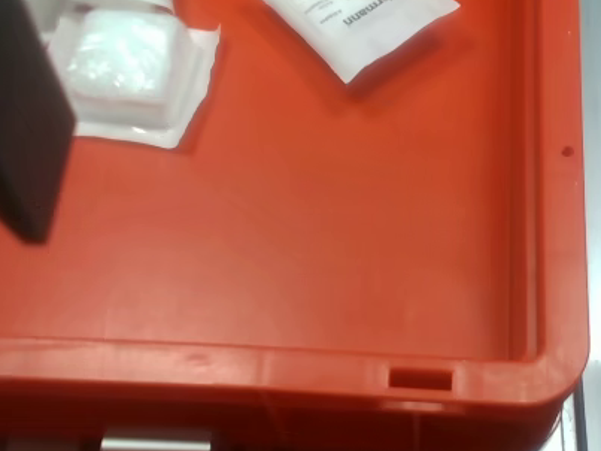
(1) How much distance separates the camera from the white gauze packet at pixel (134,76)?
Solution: 42.3 centimetres
